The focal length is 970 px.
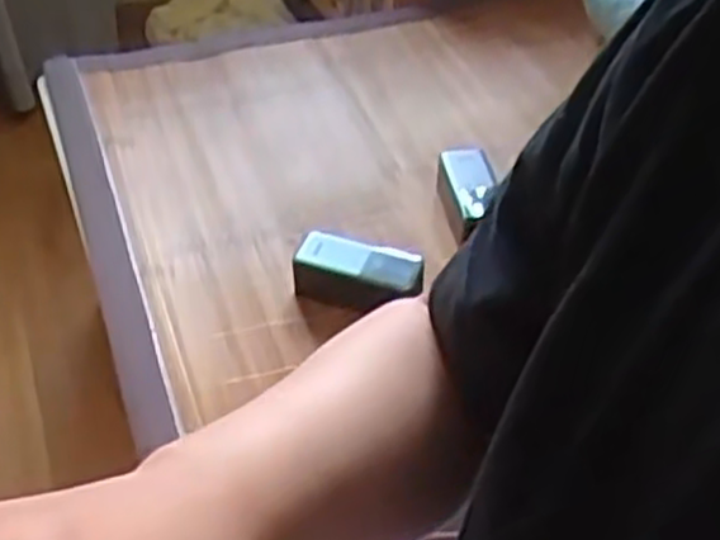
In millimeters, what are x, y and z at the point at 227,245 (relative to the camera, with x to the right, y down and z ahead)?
(-145, -27, 1057)

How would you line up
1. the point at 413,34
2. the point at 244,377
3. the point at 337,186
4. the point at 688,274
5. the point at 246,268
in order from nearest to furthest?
the point at 688,274 < the point at 244,377 < the point at 246,268 < the point at 337,186 < the point at 413,34

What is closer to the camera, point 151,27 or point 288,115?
point 288,115

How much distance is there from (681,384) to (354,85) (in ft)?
3.627

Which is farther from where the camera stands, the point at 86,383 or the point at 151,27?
the point at 151,27

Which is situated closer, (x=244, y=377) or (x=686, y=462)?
(x=686, y=462)

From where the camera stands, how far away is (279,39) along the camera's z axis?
1.385 meters

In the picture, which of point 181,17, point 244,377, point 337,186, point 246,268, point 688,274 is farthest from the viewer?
point 181,17

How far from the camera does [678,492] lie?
0.258 m

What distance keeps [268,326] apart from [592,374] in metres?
0.697

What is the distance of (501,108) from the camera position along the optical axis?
135.3 centimetres

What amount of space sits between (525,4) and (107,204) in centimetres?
73.9

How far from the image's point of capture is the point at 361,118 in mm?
1287

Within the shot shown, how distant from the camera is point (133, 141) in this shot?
45.14 inches

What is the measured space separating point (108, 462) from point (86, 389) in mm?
119

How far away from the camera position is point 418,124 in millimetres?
1304

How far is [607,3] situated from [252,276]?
0.689 meters

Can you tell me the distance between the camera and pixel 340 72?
1339 mm

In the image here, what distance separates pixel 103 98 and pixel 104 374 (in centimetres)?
52.9

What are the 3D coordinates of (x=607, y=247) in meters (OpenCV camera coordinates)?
(0.077, -0.007, 0.299)

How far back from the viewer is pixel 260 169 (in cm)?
117.3

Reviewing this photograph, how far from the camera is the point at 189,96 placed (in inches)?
49.04

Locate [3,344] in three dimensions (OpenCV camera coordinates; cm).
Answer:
(-56.9, 11.8, 153.8)
